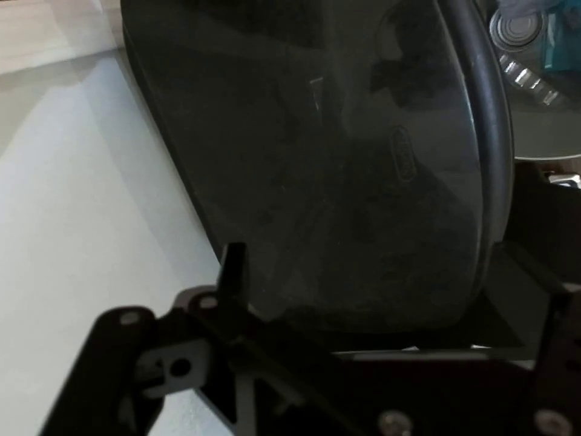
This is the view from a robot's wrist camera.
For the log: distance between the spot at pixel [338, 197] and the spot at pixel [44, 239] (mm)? 291mm.
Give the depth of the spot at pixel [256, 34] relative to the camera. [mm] 332mm.
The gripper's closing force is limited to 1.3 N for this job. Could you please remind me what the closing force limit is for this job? 1.3 N
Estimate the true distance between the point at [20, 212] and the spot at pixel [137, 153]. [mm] 157mm.
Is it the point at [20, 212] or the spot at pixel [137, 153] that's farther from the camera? The spot at pixel [137, 153].
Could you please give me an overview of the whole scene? A large, dark, smooth object with a rounded right edge fills the middle of the view, beside a pale flat surface. Black gripper parts with visible screws stretch across the bottom. At the upper right, there is a round silvery item and something teal.
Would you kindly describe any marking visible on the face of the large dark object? It has a faint elongated oval outline on its right side, along with some light scuffs.
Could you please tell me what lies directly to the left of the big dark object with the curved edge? A plain white surface
